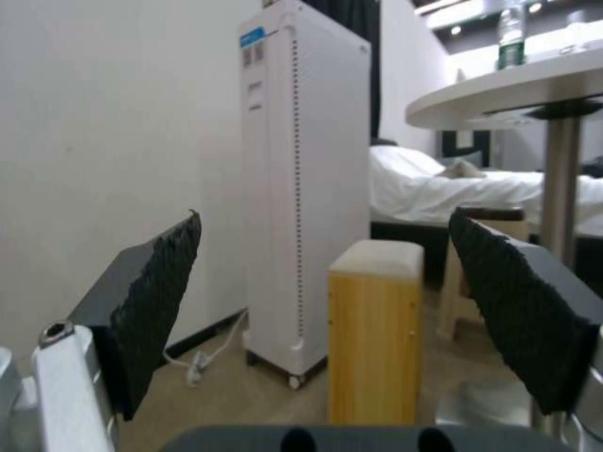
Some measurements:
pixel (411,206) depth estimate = 1.96 m
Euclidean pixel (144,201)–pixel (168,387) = 0.55 m
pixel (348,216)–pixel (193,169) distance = 0.71 m
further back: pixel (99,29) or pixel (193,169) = pixel (193,169)
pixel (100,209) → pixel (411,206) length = 1.67 m
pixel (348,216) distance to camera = 1.28 m
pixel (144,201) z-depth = 1.21 m
